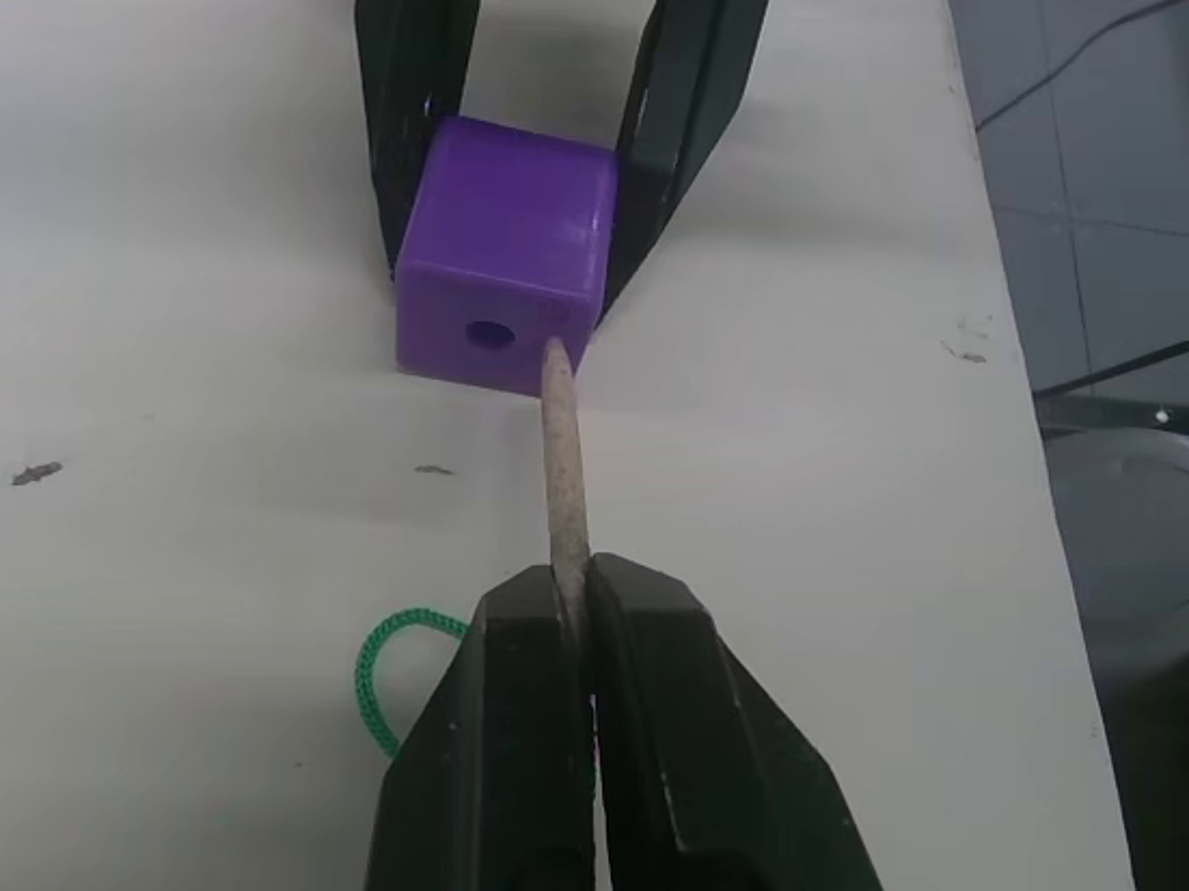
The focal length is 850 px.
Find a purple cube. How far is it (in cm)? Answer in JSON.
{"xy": [506, 244], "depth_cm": 12.0}
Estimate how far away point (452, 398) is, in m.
0.14
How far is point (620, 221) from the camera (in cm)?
13.1
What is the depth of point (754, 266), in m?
0.15
